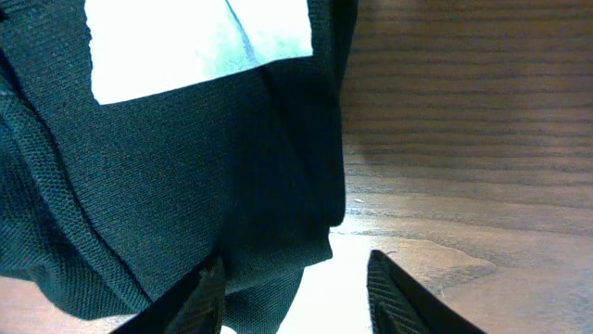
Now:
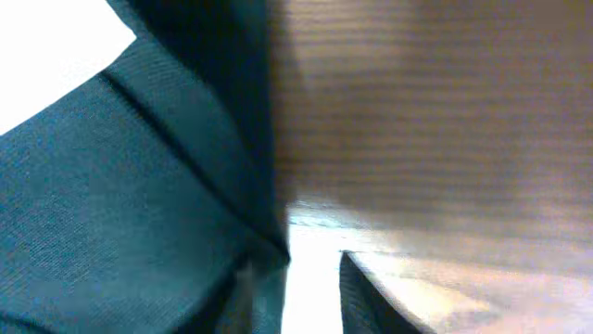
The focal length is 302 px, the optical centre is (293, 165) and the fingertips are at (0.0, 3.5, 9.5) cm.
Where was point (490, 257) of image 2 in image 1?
[484, 220]
